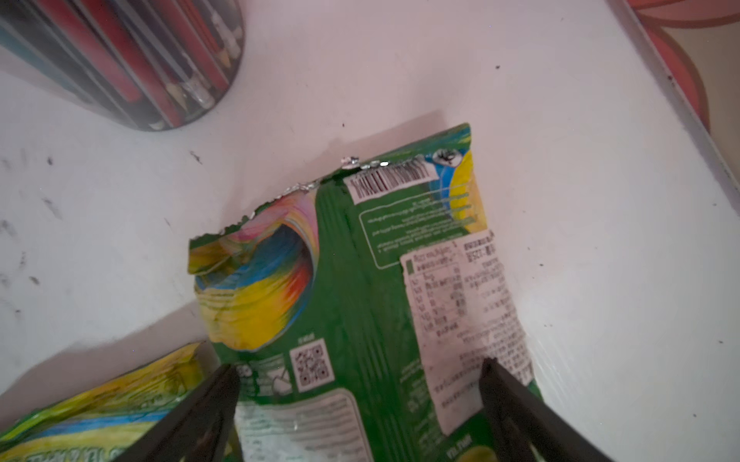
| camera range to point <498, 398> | 8.7cm |
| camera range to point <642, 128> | 12.1cm |
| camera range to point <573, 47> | 12.2cm |
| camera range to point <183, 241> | 12.4cm |
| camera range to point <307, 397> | 8.7cm |
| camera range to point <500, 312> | 10.1cm |
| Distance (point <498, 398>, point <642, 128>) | 13.5cm |
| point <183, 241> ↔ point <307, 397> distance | 9.0cm |
